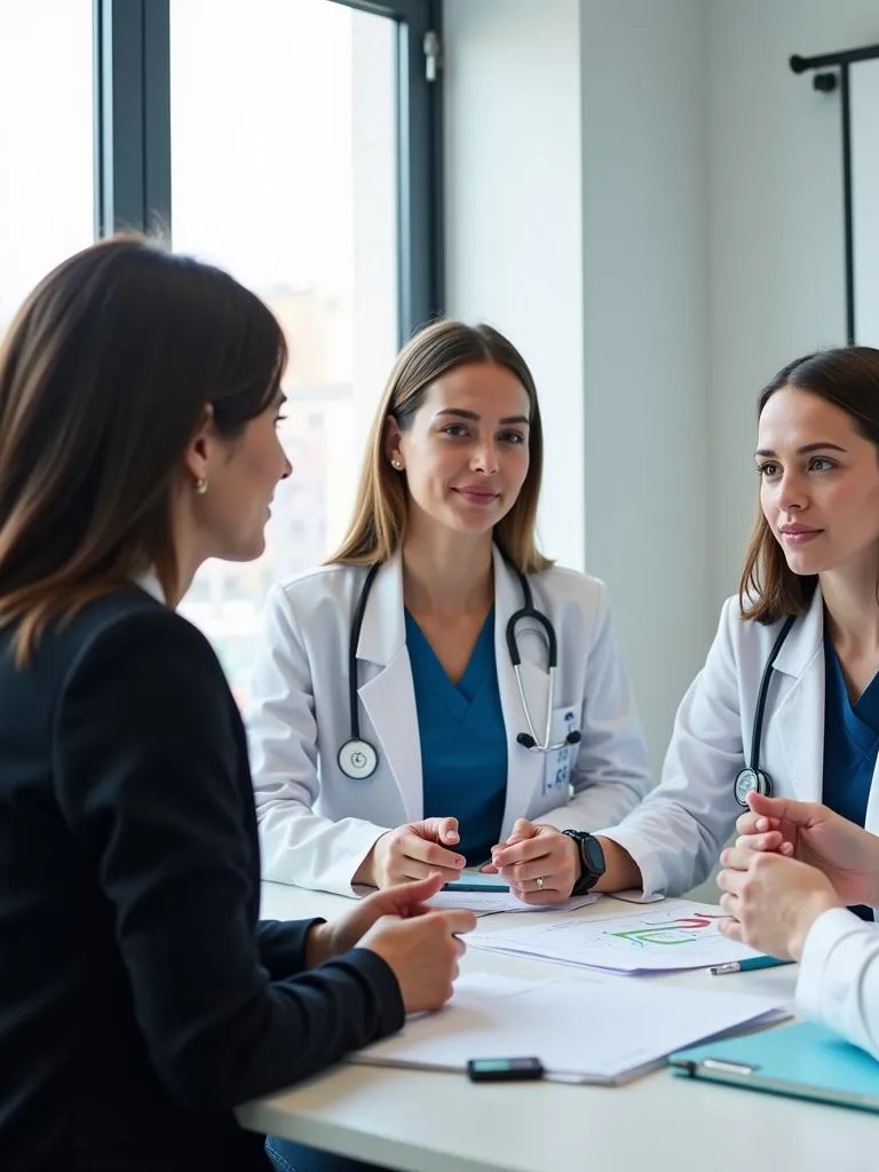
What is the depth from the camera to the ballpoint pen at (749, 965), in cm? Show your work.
Opposite edges: (710, 974), (786, 960)
True size across the line of sight ~ 7.7 cm
Size in the image = sqrt((786 - 710)**2 + (974 - 960)**2) = 77 px
Focal length ~ 1520 px
Distance = focal length * true size / size in the image = 1520 * 7.7 / 77 = 152.0 cm
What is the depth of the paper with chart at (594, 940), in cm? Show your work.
Opposite edges: (469, 943), (722, 934)
True size across the line of sight ~ 27.1 cm
Size in the image = sqrt((722 - 469)**2 + (943 - 934)**2) = 253 px
Distance = focal length * true size / size in the image = 1520 * 27.1 / 253 = 162.8 cm
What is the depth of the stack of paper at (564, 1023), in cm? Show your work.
Opposite edges: (352, 1059), (779, 1009)
True size across the line of sight ~ 37.0 cm
Size in the image = sqrt((779 - 352)**2 + (1059 - 1009)**2) = 430 px
Distance = focal length * true size / size in the image = 1520 * 37.0 / 430 = 130.8 cm
